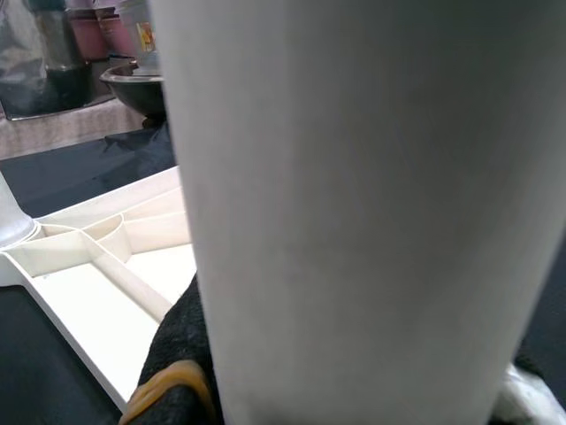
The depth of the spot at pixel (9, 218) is 288 millimetres.
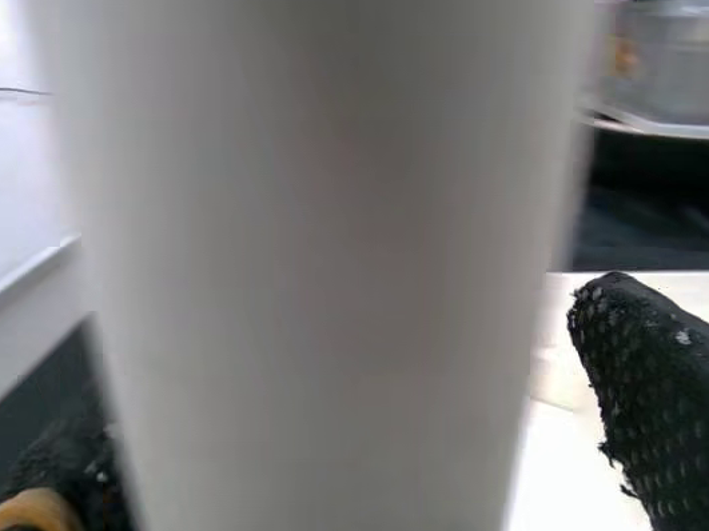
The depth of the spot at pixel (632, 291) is 86 millimetres.
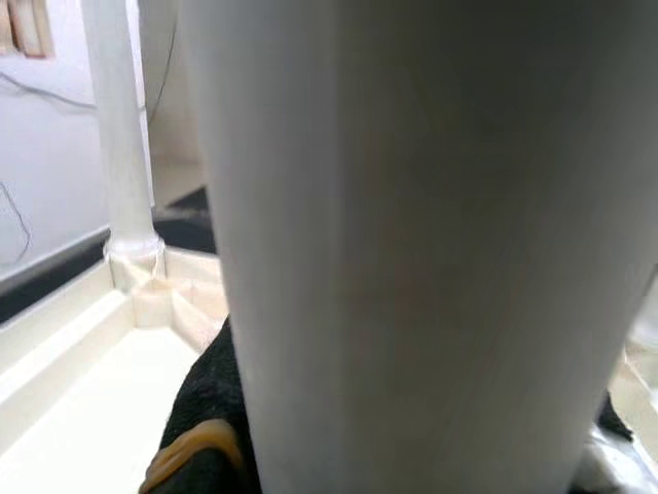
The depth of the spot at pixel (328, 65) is 44 millimetres.
